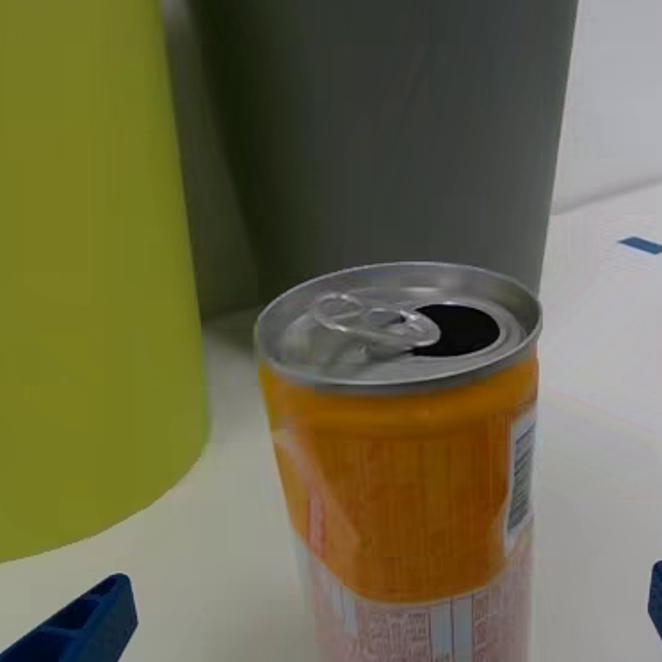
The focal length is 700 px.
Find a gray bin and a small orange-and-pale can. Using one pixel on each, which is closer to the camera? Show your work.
Gray bin: at (394, 66), depth ~ 27.7 cm
Small orange-and-pale can: at (411, 545), depth ~ 12.0 cm
Compare the depths: 12.0 < 27.7
Answer: small orange-and-pale can
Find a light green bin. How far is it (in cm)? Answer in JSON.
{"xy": [61, 189], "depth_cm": 22.0}
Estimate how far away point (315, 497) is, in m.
0.122
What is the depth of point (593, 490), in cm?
28.7
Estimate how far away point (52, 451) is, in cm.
25.4
